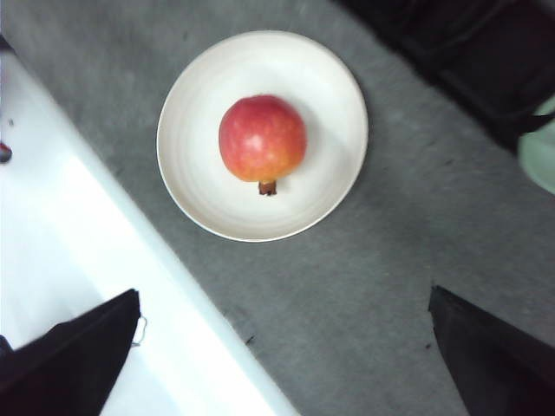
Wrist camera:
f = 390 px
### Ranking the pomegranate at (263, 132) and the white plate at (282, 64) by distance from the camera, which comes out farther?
The white plate

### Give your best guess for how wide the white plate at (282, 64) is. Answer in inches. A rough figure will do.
8 in

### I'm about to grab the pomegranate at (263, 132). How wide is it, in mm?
74 mm

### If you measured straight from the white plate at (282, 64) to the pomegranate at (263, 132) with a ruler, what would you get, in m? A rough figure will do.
0.11 m

